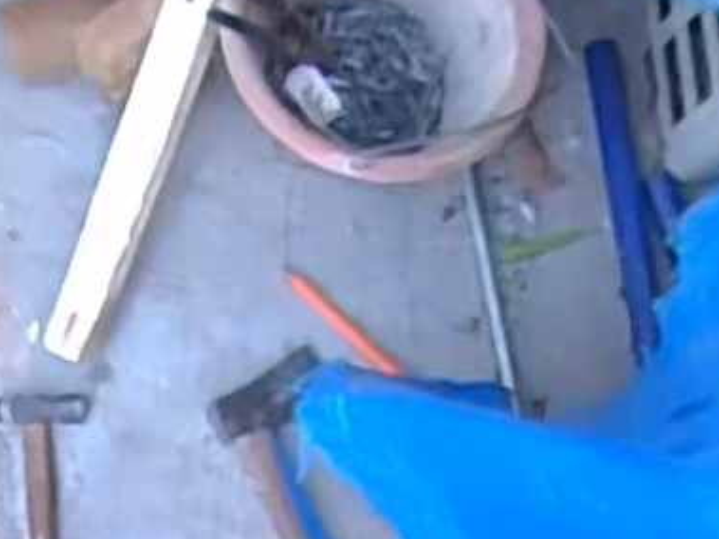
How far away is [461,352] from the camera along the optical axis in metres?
1.154

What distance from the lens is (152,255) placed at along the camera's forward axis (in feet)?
3.713

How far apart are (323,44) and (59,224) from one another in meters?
0.274

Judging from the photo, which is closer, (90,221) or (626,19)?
(90,221)

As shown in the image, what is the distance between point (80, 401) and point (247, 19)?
34.3 cm

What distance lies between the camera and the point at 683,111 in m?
1.178

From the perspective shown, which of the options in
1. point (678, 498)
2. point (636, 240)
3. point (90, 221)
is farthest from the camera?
point (636, 240)

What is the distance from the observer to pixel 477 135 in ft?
3.402

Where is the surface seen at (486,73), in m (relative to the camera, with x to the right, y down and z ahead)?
(0.106, -0.165, 1.135)

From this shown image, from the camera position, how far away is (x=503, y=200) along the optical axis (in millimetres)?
1188

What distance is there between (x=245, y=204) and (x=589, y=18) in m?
0.362

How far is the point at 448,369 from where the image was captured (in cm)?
114.8

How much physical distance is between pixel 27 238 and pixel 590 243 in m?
0.495

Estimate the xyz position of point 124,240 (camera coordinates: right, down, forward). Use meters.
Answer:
(-0.191, -0.024, 1.064)

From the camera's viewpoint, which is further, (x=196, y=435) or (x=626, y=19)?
(x=626, y=19)

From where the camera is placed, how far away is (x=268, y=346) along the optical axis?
1130 millimetres

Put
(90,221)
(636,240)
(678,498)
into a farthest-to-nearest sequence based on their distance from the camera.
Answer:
(636,240)
(90,221)
(678,498)

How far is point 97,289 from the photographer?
3.491ft

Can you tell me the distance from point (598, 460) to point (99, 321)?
54.5 centimetres

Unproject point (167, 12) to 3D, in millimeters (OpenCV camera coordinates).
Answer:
(-151, -202, 1047)

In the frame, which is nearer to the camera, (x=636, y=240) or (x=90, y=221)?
(x=90, y=221)

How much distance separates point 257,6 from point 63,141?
0.723 ft

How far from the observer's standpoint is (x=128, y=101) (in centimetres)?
106.6
